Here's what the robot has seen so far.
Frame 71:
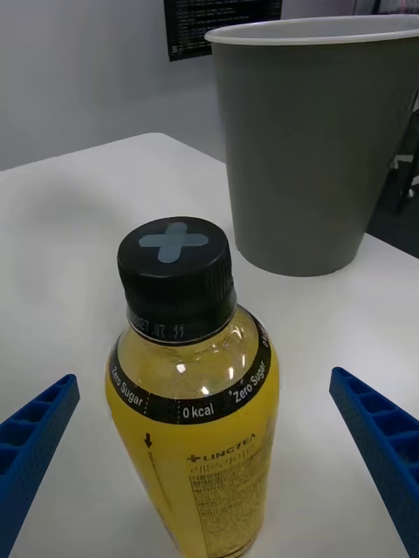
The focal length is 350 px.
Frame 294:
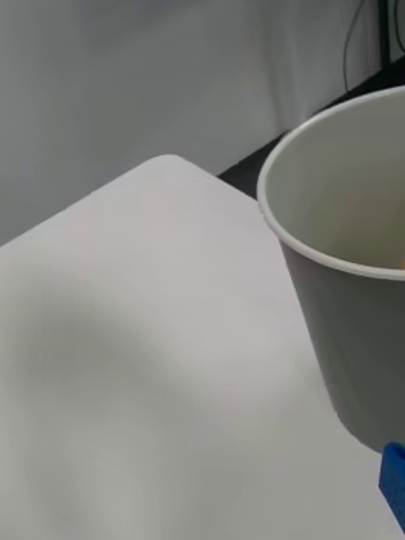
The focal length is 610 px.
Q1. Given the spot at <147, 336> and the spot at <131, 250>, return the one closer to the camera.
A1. spot at <147, 336>

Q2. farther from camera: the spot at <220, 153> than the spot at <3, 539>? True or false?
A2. true

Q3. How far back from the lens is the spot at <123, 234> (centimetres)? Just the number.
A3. 81.6

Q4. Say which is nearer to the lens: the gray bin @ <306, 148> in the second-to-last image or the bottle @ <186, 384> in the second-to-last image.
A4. bottle

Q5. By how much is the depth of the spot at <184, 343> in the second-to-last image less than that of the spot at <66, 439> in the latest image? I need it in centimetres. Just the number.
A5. 48.7

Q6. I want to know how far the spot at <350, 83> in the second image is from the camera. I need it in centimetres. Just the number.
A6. 238.4

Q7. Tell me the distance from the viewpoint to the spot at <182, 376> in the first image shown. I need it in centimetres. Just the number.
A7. 9.8

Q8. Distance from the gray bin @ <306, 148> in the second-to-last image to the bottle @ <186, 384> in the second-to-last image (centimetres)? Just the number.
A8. 25.4

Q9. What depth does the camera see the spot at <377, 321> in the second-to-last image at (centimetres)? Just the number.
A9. 33.6

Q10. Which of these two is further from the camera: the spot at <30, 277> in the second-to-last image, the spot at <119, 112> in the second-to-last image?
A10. spot at <119, 112> in the second-to-last image

